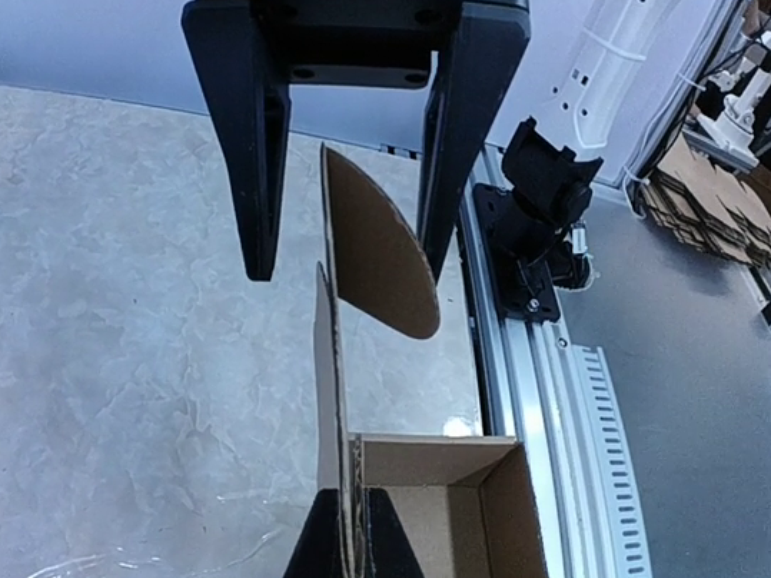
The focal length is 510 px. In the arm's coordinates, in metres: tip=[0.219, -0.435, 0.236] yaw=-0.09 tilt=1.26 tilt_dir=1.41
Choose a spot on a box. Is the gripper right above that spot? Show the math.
Box: pixel (416, 517)
Where the gripper would land: below the image
Error right in the image ≈ 0.082 m
Error up in the image ≈ 0.055 m
Image right, in the arm's axes = (cos(yaw), sin(yaw)) = (cos(-0.09), sin(-0.09)) = (0.996, -0.090)
Image up, in the arm's axes = (-sin(yaw), cos(yaw)) = (0.090, 0.996)
Move = error right · image right + error up · image up = 0.082 · (0.996, -0.090) + 0.055 · (0.090, 0.996) = (0.087, 0.047) m
Goal = tip + move = (0.219, -0.435) + (0.087, 0.047) = (0.306, -0.388) m
Length of the move = √(0.087² + 0.047²) = 0.099 m
Lined up (within 0.02 m)? 0.099 ≥ 0.02, so no
